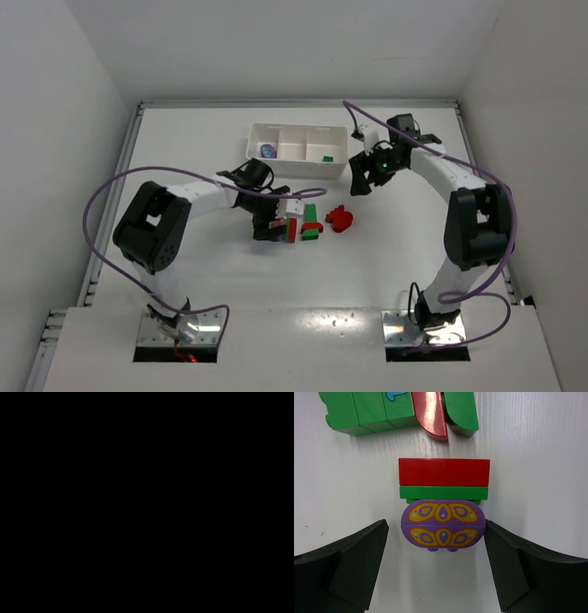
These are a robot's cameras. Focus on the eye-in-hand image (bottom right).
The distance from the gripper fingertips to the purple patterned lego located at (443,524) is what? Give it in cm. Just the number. 2.4
